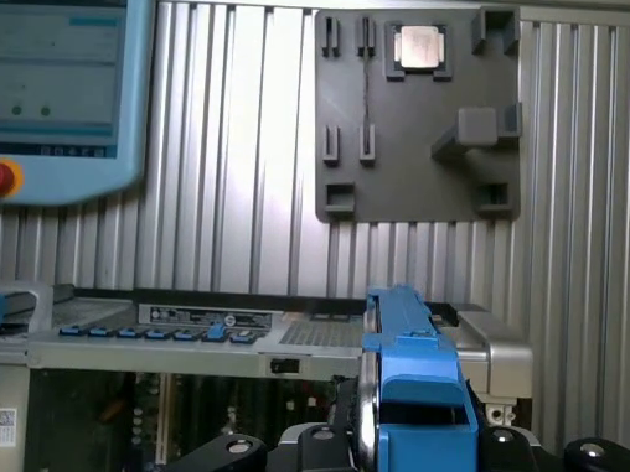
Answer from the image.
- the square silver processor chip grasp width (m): 0.049
